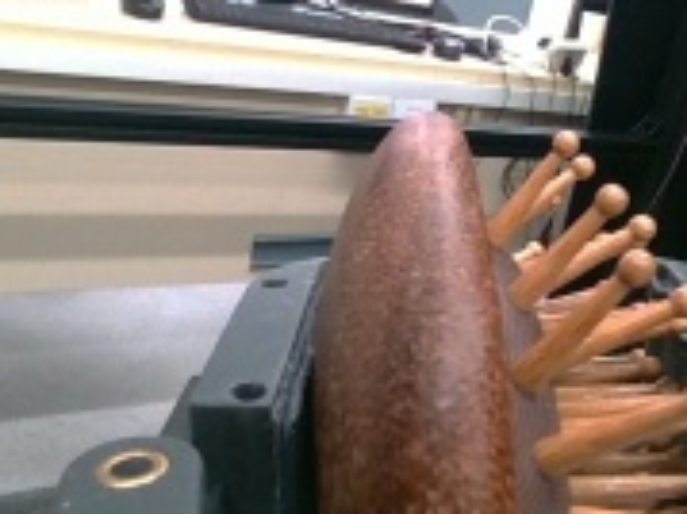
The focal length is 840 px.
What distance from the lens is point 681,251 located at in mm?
1345

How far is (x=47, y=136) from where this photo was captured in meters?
0.926

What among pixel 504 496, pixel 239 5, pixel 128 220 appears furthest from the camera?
pixel 239 5

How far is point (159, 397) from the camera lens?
1689 millimetres

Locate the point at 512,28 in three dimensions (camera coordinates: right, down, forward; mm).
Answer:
(356, -477, 1733)

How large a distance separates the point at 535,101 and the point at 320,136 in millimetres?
615

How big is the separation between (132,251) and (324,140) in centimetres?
47.5

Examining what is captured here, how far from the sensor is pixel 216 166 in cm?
137.5

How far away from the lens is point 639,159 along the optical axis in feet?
4.275

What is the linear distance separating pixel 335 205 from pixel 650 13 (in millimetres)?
610

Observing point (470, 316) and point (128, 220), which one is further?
point (128, 220)

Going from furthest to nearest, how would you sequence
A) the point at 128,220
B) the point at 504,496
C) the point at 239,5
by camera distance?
the point at 239,5 > the point at 128,220 > the point at 504,496

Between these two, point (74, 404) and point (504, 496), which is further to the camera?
point (74, 404)

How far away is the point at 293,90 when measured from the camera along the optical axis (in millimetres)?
1318

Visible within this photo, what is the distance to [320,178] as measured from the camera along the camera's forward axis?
1456mm

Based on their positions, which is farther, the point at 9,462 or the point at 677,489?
the point at 9,462

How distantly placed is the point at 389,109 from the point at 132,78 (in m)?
0.425

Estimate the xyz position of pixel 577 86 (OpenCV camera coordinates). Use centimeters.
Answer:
(44.6, -32.4, 156.1)

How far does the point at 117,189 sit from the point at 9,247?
18.1cm

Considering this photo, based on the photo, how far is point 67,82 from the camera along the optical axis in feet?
3.859

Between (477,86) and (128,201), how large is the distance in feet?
2.048

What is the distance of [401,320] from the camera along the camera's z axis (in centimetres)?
8.0

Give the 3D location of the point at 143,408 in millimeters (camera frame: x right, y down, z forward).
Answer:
(-384, 296, 1647)
